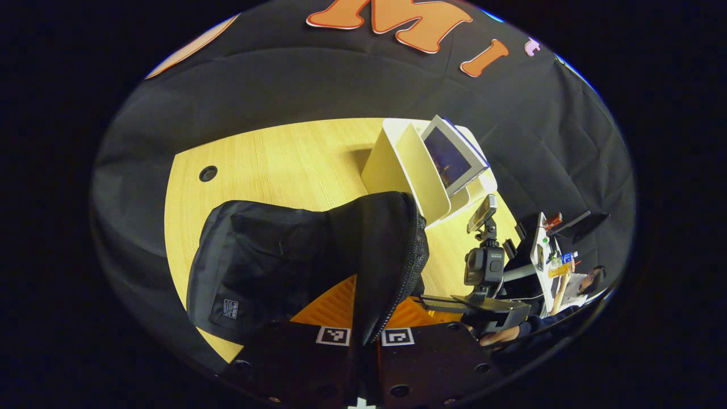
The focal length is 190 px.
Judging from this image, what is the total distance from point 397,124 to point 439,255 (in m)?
0.383

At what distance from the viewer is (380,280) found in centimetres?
9.6

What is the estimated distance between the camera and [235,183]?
36.8 cm

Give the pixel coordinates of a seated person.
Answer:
(579, 281)

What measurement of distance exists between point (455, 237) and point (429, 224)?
14.8 centimetres

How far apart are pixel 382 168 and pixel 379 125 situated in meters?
0.350

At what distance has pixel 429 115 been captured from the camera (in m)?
0.608

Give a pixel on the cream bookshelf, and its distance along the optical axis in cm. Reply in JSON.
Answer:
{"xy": [397, 165], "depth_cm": 32.2}

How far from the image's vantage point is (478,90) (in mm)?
476

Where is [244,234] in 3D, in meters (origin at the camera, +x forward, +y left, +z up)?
(0.278, 0.213, -0.054)

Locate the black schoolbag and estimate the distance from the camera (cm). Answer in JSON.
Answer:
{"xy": [272, 255], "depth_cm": 28.2}

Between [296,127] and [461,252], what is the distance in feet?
2.185

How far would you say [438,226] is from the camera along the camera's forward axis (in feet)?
1.570

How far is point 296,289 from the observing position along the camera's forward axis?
0.867 ft

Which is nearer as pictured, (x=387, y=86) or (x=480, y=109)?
(x=387, y=86)

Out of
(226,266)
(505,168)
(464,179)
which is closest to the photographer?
(226,266)

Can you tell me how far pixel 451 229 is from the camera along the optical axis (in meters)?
0.489

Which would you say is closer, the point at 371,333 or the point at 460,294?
the point at 371,333

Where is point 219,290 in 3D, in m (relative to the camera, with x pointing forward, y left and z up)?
(0.209, 0.246, -0.161)

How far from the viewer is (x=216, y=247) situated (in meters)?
0.240

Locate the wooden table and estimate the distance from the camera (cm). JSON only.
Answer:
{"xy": [284, 165], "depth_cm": 42.9}
